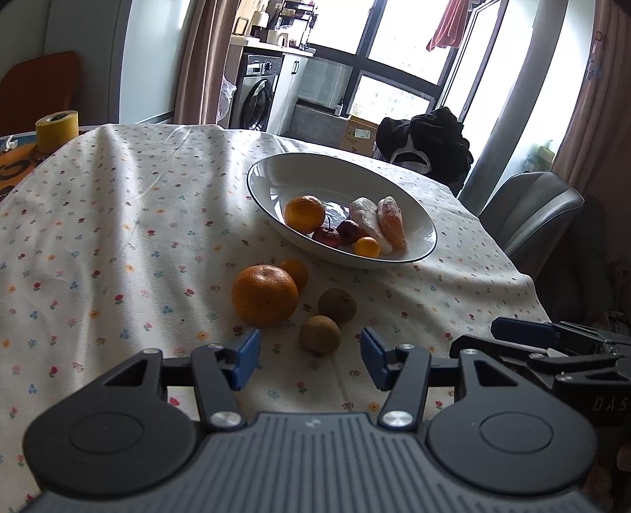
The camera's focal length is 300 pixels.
How much further from the camera does the spot at pixel 357,127 appear to be than the spot at pixel 219,182 in millimetres? A rough figure will do. Number only.
Answer:
1964
depth from camera for the spot at pixel 181,393
(Unit: millimetres) A rough figure will do. Number only.
Answer:
141
In this image, is the spot at pixel 544,256 over 400 mm away from the camera? Yes or no?
Answer:
yes
Estimate the real-world distance between the spot at pixel 357,127 and the spot at pixel 544,256. (Unit: millimetres) A rough figure will do. Number only.
Answer:
1812
Please estimate how far the spot at pixel 180,372 lies from the spot at pixel 219,182. (Unit: millimetres) A rough figure will do. Number only.
Answer:
267
